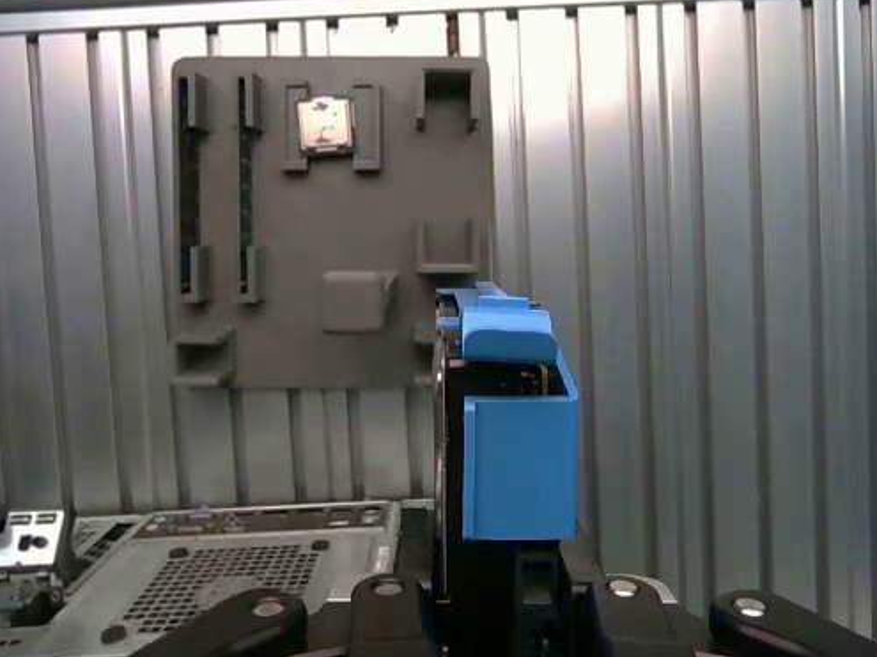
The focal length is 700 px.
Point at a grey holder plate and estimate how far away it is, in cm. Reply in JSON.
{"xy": [328, 234], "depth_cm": 46.2}
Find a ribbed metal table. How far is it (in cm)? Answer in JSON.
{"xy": [734, 280], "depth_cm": 47.5}
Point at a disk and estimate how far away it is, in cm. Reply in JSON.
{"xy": [516, 447], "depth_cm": 11.4}
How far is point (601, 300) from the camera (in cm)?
47.4
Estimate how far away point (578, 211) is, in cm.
47.3
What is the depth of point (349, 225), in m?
0.462
